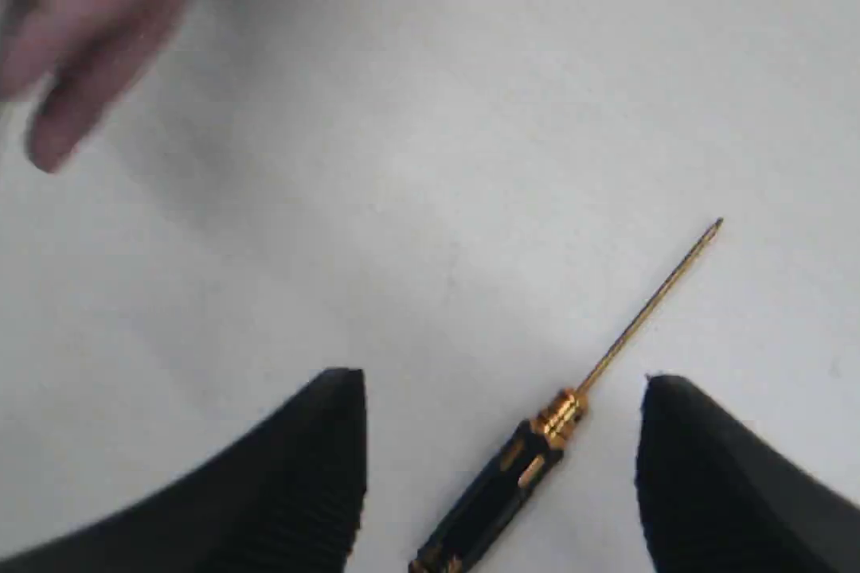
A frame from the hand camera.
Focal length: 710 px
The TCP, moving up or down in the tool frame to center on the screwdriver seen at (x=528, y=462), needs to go 8 centimetres down.
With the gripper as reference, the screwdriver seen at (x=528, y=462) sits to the right.
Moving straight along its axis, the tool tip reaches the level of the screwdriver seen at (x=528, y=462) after 10 centimetres.
